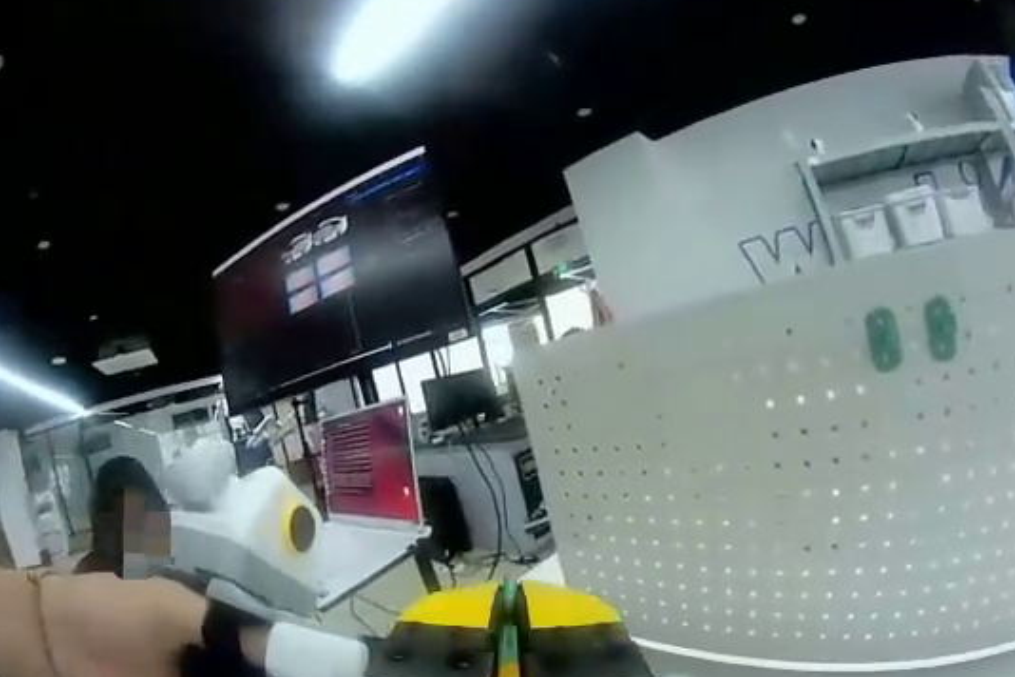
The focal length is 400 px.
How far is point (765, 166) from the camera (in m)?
1.929
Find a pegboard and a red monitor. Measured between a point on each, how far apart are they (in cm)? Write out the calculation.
Pegboard: at (768, 497), depth ≈ 27.3 cm
Red monitor: at (367, 444), depth ≈ 78.1 cm
Gap in the image plane ≈ 49.3 cm
Depth gap = 78.1 - 27.3 = 50.8 cm
Straight-line distance = √(gap in the image plane² + depth gap²) = √(49.3² + 50.8²) = 70.8 cm
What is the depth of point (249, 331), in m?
0.725
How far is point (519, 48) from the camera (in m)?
1.582
